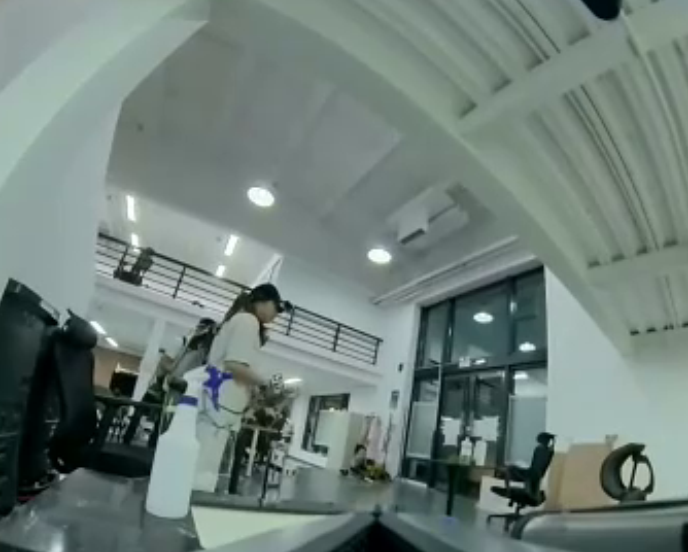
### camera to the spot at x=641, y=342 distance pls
3.00m

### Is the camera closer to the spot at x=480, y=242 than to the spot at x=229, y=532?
No

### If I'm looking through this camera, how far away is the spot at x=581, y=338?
3.71m

